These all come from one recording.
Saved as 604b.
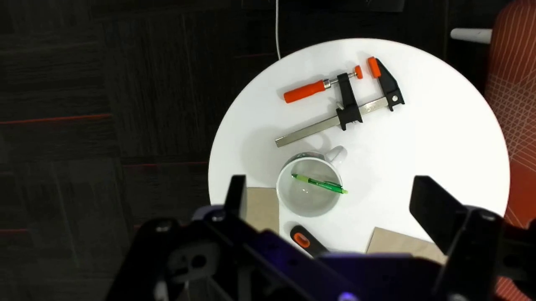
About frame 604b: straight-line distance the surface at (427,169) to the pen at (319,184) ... 22.3 centimeters
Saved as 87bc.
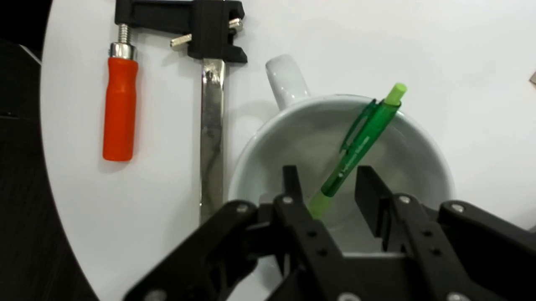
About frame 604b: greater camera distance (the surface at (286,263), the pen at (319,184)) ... the pen at (319,184)
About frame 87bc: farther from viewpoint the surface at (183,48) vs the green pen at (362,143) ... the surface at (183,48)
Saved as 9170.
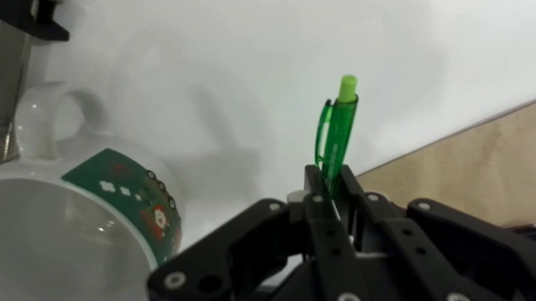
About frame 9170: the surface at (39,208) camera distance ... 20.6 centimeters
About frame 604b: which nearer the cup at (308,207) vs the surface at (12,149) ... the cup at (308,207)
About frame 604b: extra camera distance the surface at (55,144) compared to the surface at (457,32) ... 34.6 centimeters
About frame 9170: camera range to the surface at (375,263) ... 9.2 centimeters
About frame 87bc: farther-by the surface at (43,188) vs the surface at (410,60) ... 79.6 centimeters
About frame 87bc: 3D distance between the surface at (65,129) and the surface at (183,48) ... 11.9 centimeters
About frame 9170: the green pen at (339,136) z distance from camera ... 17.1 centimeters
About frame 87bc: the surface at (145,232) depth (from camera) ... 25.2 centimeters
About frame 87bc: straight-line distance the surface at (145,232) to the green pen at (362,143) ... 18.6 centimeters
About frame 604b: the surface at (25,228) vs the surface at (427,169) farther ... the surface at (25,228)
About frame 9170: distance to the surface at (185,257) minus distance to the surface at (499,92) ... -12.3 centimeters
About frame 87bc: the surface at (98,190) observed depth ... 25.3 centimeters
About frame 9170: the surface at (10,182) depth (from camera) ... 17.3 centimeters
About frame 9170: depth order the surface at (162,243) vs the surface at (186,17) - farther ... the surface at (186,17)
